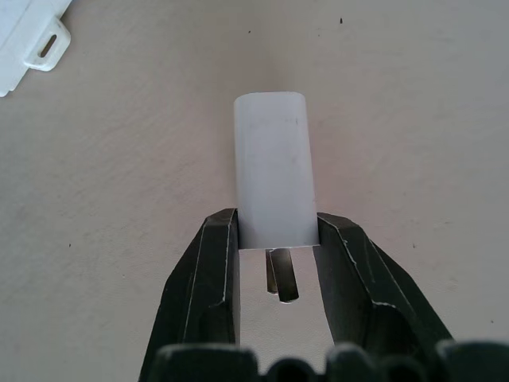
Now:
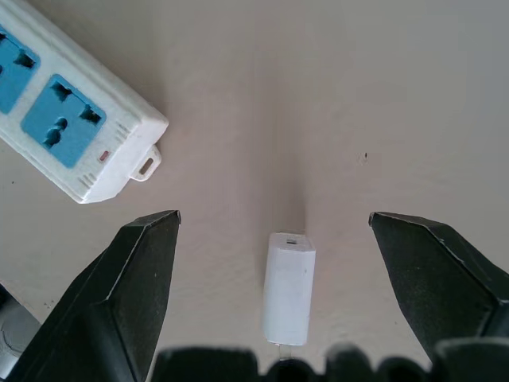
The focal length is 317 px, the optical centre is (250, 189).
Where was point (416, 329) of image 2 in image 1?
on the gripper
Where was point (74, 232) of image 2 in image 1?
out of view
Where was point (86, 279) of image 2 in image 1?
on the gripper
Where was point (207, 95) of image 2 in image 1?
out of view
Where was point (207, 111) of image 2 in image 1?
out of view
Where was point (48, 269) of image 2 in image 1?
out of view
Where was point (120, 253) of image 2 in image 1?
on the gripper
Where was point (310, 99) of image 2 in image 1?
out of view
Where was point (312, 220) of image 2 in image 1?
hidden
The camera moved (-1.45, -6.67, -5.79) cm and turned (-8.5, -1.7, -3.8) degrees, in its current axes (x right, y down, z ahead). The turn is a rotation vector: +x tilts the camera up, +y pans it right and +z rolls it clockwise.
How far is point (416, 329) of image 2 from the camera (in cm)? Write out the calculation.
Same point in image 1: it moves with the camera, so can't triangulate
Estimated depth ≈ 8.0 cm
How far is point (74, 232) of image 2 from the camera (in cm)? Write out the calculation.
Same point in image 1: out of view, so can't triangulate
Estimated depth ≈ 19.2 cm
